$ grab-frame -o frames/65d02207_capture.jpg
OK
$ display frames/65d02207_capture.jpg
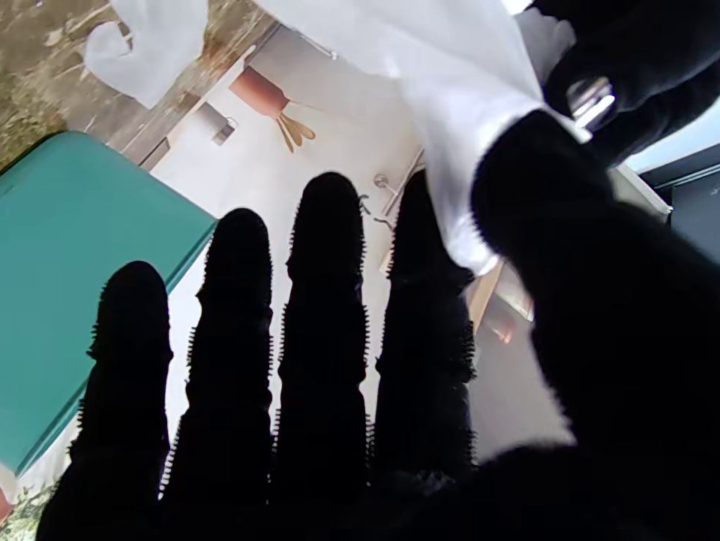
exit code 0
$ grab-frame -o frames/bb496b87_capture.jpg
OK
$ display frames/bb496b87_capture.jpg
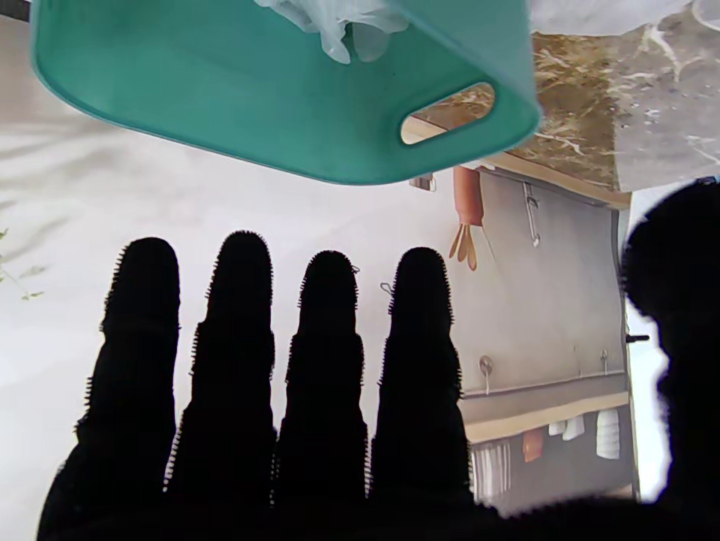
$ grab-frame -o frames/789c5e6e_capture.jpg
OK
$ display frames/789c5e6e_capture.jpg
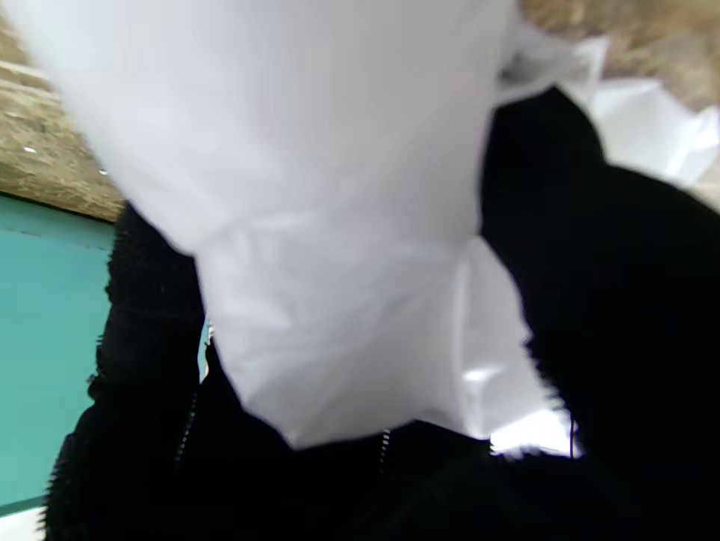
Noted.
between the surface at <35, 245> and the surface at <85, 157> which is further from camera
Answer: the surface at <35, 245>
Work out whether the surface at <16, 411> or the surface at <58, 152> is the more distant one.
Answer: the surface at <16, 411>
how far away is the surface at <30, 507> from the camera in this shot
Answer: around 7.0 inches
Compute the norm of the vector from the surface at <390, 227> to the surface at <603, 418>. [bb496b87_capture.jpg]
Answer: around 27.4 inches
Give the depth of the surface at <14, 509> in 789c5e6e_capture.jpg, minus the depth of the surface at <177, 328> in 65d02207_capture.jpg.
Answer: -17.7 inches
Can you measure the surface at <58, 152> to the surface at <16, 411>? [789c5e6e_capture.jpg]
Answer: around 5.2 inches
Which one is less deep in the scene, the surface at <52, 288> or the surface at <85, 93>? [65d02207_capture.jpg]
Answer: the surface at <52, 288>
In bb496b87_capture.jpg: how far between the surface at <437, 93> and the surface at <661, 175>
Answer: around 25.8 inches
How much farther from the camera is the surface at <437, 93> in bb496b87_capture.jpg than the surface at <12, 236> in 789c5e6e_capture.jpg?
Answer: 5.0 inches
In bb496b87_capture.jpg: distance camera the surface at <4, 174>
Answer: around 13.2 inches
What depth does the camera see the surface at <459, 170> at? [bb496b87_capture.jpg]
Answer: around 29.2 inches
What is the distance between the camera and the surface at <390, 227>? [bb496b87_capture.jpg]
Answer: around 24.9 inches
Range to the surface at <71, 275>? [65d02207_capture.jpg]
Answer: around 10.9 inches
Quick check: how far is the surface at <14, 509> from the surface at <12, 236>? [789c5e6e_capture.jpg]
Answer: around 5.0 inches
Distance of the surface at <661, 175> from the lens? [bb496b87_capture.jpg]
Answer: around 30.1 inches
